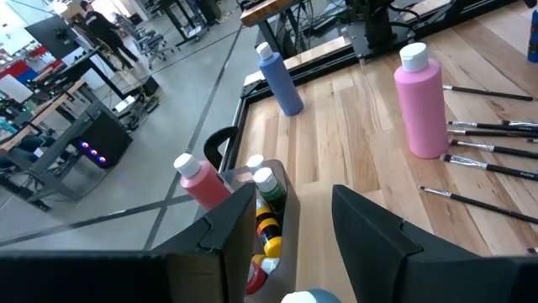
**Question:** Which is nearest the camera out of the blue bottle at (271, 66) and the white cap at (414, 53)?
**Answer:** white cap

**Question:** Quick check: the blue bottle at (271, 66) wider than 30 mm? (Y/N)
**Answer:** Y

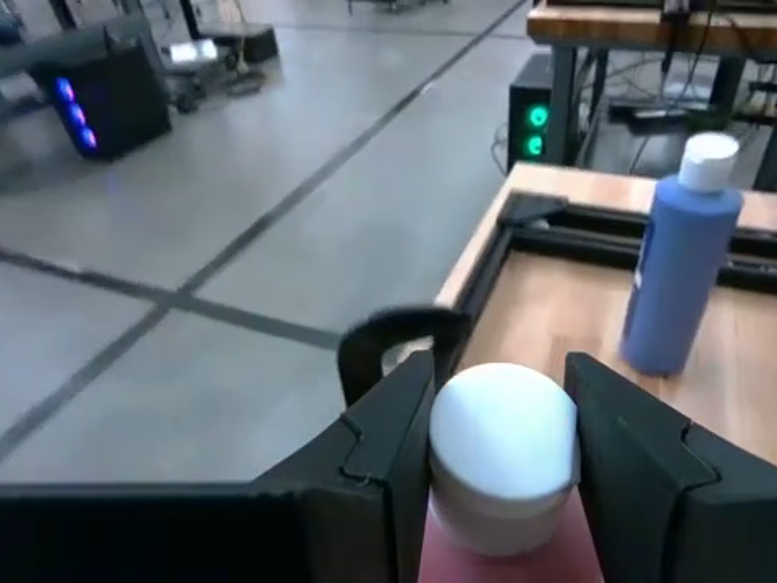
**Question:** Quick check: the white cap at (713, 148) wider than 47 mm? (Y/N)
**Answer:** N

